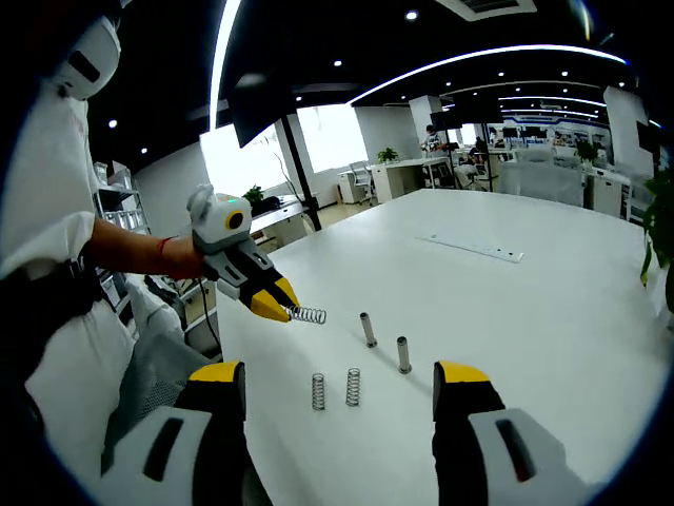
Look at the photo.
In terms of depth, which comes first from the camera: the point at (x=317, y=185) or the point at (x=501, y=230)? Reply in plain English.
It looks like the point at (x=501, y=230) is nearer.
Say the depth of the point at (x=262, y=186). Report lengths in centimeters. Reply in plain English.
It's about 425.0 cm away.
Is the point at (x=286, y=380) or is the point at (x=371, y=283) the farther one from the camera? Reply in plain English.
Farther: the point at (x=371, y=283)
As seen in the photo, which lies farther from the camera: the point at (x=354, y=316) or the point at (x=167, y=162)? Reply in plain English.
the point at (x=167, y=162)
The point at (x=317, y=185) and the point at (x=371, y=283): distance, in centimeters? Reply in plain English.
It comes to 490.7 cm.
